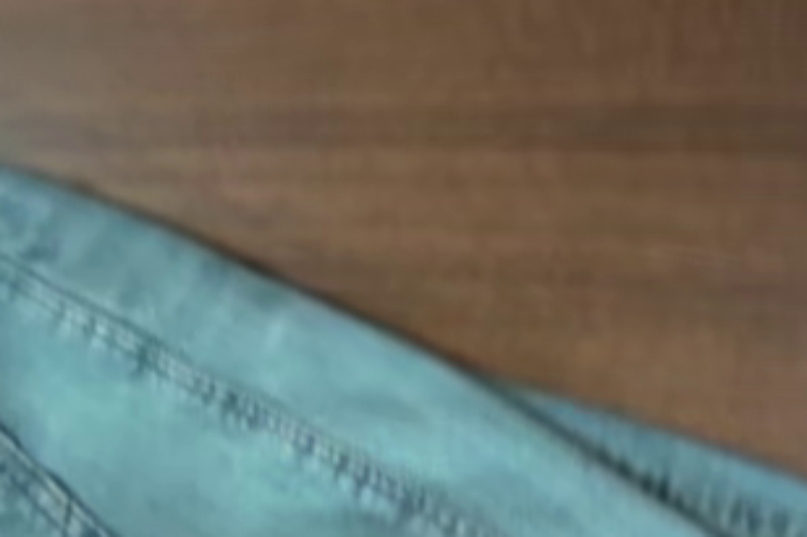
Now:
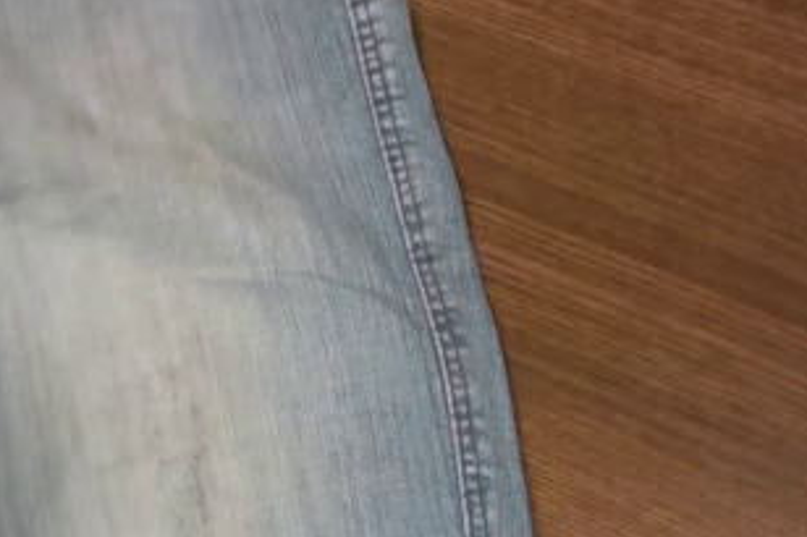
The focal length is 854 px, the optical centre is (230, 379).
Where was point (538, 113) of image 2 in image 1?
[71, 55]
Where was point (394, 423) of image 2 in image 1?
[31, 371]
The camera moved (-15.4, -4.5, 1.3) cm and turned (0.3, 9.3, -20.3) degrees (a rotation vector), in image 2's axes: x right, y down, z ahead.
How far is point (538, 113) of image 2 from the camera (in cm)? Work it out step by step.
Same point in image 1: (71, 55)
Lens distortion: small
Corrected for the turn = (71, 55) rotated by (-0.3, -9.3, 20.3) degrees = (54, -11)
Parallax in x = 54 - 538 = -484 px
Pixels from centre = 54 - 230 = -176 px
Depth = (focal length * move right - pixels from centre * move ahead) / parallax = (854 * (-15.4) - (-176) * 1.3) / (-484) = (-13151.6 - (-228.8)) / (-484) = -12922.8 / (-484) = 26.7 cm
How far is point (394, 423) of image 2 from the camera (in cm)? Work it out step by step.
Same point in image 1: (31, 371)
Lens distortion: small
Corrected for the turn = (31, 371) rotated by (-0.3, -9.3, 20.3) degrees = (-104, 278)
Parallax in x = -104 - 394 = -498 px
Pixels from centre = -104 - 230 = -334 px
Depth = (focal length * move right - pixels from centre * move ahead) / parallax = (854 * (-15.4) - (-334) * 1.3) / (-498) = (-13151.6 - (-434.2)) / (-498) = -12717.4 / (-498) = 25.5 cm
